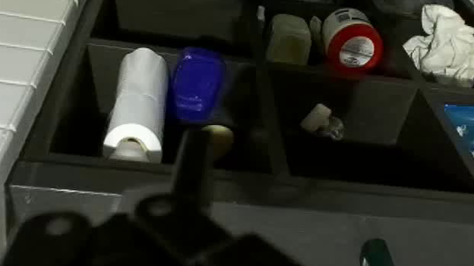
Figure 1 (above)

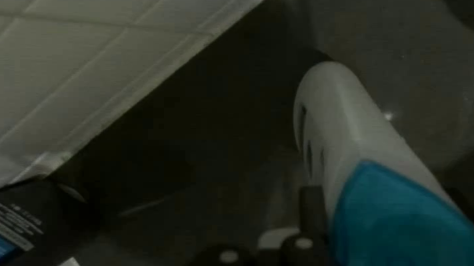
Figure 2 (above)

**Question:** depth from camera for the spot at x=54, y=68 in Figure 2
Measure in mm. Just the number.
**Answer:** 271

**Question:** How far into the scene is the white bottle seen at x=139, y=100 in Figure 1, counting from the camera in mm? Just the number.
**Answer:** 668

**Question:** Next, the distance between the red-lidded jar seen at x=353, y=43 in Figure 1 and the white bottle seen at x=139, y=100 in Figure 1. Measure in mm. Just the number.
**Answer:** 446

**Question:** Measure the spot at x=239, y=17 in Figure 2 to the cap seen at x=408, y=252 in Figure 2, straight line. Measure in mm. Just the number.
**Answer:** 279

